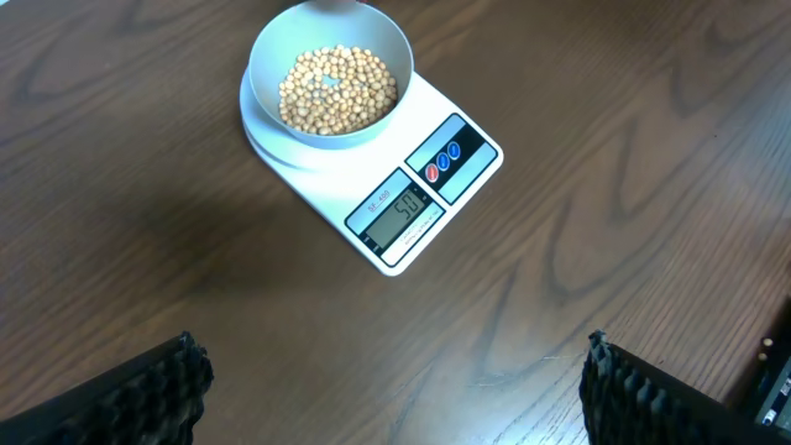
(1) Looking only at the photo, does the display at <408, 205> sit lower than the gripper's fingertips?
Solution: no
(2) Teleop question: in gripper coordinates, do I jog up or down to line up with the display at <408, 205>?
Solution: down
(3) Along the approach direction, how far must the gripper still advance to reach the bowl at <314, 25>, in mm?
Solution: 290 millimetres
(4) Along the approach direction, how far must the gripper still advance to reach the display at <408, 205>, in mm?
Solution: 238 millimetres
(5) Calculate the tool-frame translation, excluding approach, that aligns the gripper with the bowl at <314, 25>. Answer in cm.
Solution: 6.8 centimetres left and 7.3 centimetres up
